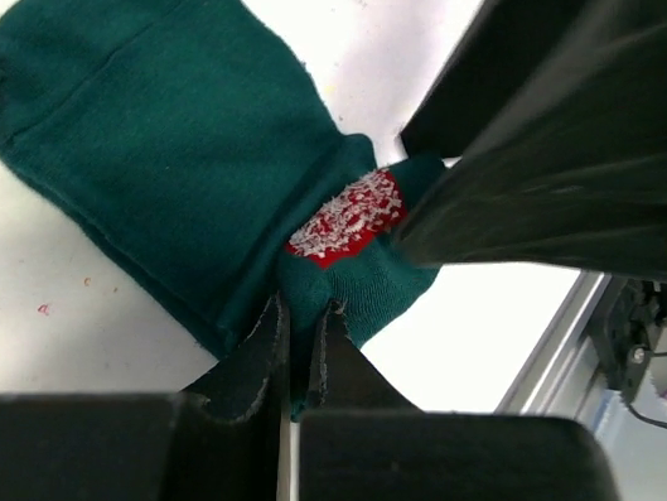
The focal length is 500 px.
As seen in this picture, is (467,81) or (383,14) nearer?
(467,81)

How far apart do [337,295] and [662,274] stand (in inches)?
3.02

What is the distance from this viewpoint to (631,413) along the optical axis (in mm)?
334

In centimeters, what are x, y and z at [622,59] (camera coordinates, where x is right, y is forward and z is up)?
(4.3, 7.4, 2.9)

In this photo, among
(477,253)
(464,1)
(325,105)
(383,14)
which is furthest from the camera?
(464,1)

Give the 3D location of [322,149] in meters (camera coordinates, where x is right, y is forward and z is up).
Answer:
(-0.004, 0.162, 0.033)

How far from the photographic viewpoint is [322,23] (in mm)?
185

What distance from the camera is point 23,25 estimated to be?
0.117 metres

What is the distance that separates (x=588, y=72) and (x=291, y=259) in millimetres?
87

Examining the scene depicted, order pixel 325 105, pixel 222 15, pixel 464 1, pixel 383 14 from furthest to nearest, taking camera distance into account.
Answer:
pixel 464 1 > pixel 383 14 > pixel 325 105 > pixel 222 15

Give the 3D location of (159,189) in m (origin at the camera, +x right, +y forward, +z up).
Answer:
(-0.047, 0.133, 0.016)

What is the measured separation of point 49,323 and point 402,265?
95 mm

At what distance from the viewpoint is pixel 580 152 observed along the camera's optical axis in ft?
0.305

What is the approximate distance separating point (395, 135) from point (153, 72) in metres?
0.105

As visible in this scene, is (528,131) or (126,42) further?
(126,42)

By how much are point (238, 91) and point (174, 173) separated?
3.3 centimetres

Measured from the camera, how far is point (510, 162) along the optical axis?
98 mm

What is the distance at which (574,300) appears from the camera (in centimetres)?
30.4

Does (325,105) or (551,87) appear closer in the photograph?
(551,87)

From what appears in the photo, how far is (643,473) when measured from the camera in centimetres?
35.5

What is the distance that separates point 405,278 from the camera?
14.5 centimetres

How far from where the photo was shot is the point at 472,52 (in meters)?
0.126
